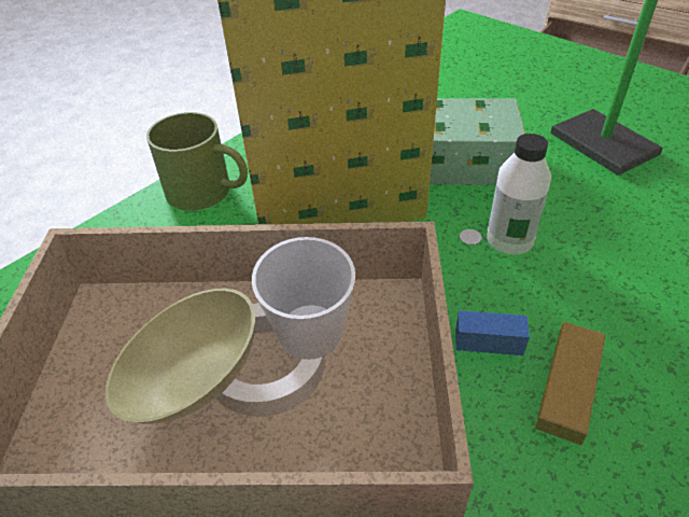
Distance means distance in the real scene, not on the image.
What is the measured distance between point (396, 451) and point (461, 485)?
0.099 metres

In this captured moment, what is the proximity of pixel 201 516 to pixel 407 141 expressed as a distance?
393 millimetres

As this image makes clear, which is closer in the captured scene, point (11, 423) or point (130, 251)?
point (11, 423)

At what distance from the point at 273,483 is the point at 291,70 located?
342 millimetres

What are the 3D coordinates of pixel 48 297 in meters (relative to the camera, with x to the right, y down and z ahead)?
(-0.284, 0.038, 0.561)

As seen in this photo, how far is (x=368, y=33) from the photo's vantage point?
51.2 centimetres

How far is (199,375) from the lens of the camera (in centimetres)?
49.6

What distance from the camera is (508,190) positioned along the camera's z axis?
58.6cm

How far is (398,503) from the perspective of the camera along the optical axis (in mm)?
408

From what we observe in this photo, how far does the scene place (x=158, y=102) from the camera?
2561mm

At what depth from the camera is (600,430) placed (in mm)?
489

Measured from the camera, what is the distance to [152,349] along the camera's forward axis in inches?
20.79

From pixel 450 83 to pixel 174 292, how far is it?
545mm

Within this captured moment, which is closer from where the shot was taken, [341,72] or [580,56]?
[341,72]

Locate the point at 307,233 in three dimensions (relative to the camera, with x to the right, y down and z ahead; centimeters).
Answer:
(-3.6, -2.5, 56.9)

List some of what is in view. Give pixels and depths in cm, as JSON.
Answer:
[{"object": "block", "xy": [572, 383], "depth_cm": 49.8}, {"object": "bottle", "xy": [520, 196], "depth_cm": 58.2}, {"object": "cup", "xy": [305, 291], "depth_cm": 53.7}, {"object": "bowl", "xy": [182, 358], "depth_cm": 52.4}]

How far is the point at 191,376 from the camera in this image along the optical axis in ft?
1.638
